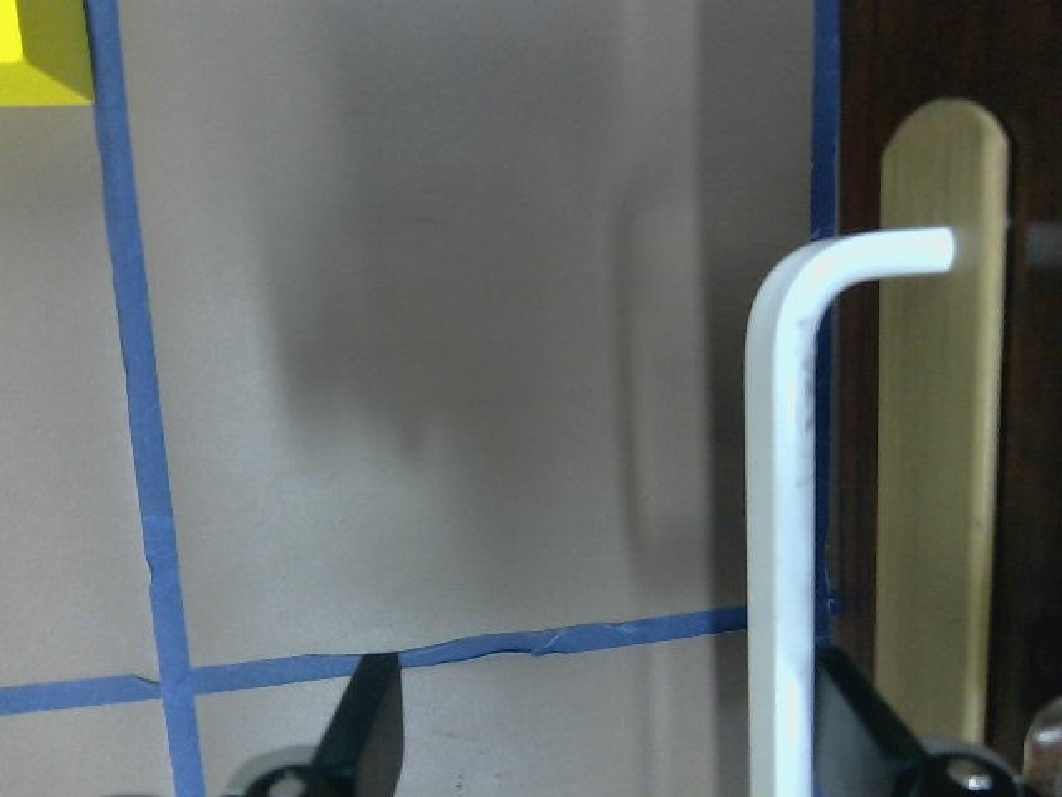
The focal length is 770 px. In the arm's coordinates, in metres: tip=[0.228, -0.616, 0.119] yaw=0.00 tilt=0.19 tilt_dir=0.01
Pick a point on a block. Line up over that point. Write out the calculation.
Block: at (45, 67)
Spot straight below the gripper: (507, 523)
Gap right in the picture ≈ -0.126 m
Gap up in the picture ≈ 0.144 m
Picture right, in the arm's axes = (cos(yaw), sin(yaw)) = (cos(0.00), sin(0.00)) = (1.000, 0.000)
Picture up, in the arm's axes = (-sin(yaw), cos(yaw)) = (0.000, 1.000)
Move = gap right × picture right + gap up × picture up = -0.126 × (1.000, 0.000) + 0.144 × (0.000, 1.000) = (-0.126, 0.144) m
New position = tip + move = (0.228, -0.616) + (-0.126, 0.144) = (0.102, -0.472) m
Length of the move = √((-0.126)² + 0.144²) = 0.191 m
Lined up before the move (within 0.02 m)? 0.191 ≥ 0.02, so no
